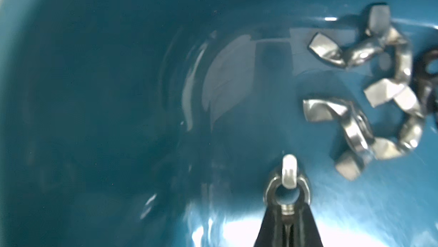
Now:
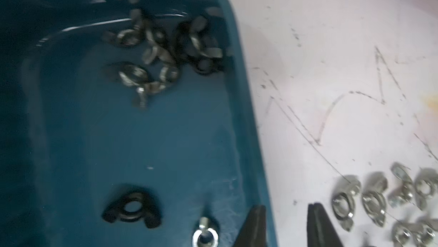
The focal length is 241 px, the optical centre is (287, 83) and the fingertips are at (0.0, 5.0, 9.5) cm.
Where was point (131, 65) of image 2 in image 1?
[347, 103]
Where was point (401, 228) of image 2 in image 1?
out of view
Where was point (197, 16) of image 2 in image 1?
out of view
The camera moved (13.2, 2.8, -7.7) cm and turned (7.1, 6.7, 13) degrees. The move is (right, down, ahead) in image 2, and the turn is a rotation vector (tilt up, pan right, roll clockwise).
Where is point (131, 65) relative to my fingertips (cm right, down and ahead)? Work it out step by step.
Match in image 1: (347, 103)
Lens distortion: small
With the camera's turn undone = (347, 103) rotated by (-7.1, -6.7, -13) degrees = (325, 122)
Disparity in x = 325 - 131 = 194 px
Pixels from centre = 325 - 287 = 38 px
Depth = (focal length * move right - pixels from centre * move ahead) / disparity = (241 * 13.2 - 38 * (-7.7)) / 194 = (3181.2 - (-292.6)) / 194 = 3473.8 / 194 = 17.9 cm
Right of the camera = (x - centre x) * depth / focal length = (131 - 287) * 17.9 / 241 = -11.6 cm
Down from the camera = (y - centre y) * depth / focal length = (65 - 83) * 17.9 / 241 = -1.3 cm
Offset = (right, down, depth) - fingertips = (-11.6, -1.3, 17.9) - (0.0, 5.0, 9.5) = (-11.6, -6.3, 8.4) cm
Would closing now pinch that exact spot? no
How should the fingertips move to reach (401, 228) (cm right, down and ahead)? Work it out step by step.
Match in image 1: out of view, so can't triangulate
Estimated depth ~ 21.8 cm
Right of the camera ~ 10.3 cm
Down from the camera ~ 12.4 cm
Offset = (right, down, depth) - fingertips = (10.3, 12.4, 21.8) - (0.0, 5.0, 9.5) = (10.3, 7.4, 12.3) cm
Would closing now pinch that exact spot? no
